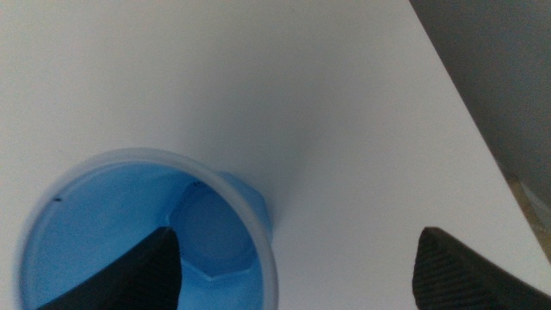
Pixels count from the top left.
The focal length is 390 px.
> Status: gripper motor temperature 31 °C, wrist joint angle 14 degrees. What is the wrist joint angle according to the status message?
14 degrees
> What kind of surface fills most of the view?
It is a plain, smooth, pale grey or white surface.
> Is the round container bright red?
No, it's blue.
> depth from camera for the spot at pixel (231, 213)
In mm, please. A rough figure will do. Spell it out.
one hundred seventy-three millimetres
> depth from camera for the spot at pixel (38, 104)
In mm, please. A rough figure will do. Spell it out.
one hundred eighty-eight millimetres
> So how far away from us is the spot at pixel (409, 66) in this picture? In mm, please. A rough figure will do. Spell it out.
one hundred sixty-six millimetres
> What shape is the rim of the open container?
The rim is round.
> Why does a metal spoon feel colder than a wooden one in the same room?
Metal conducts heat away from your hand faster than wood does.
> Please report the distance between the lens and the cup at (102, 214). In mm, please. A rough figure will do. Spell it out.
one hundred twenty-four millimetres
